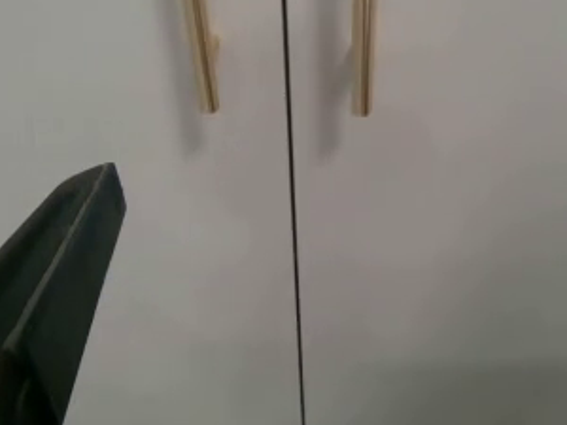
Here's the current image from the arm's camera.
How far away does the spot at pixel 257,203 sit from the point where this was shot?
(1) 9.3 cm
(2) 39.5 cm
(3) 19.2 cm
2
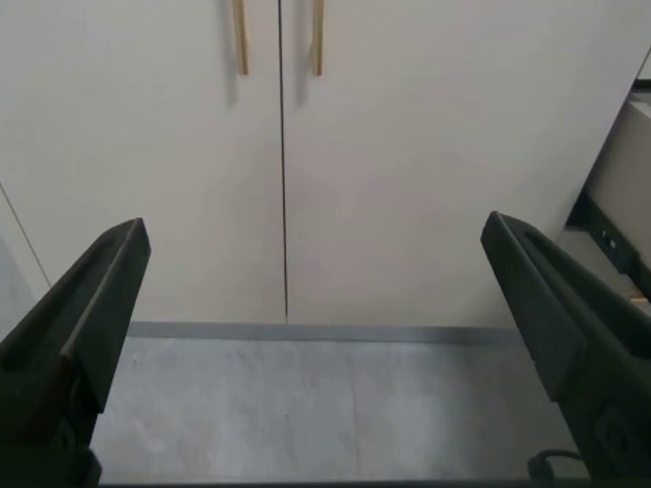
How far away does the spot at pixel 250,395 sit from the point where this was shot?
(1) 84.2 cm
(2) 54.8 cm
1
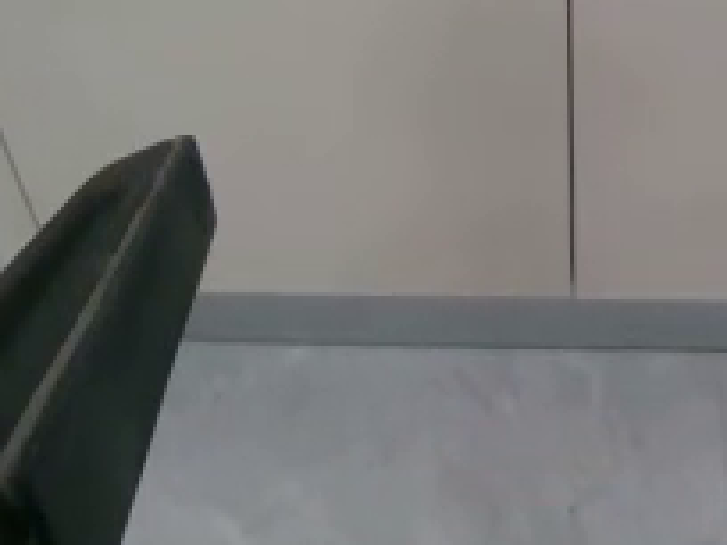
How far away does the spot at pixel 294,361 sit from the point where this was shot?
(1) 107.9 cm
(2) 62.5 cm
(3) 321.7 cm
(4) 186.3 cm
1
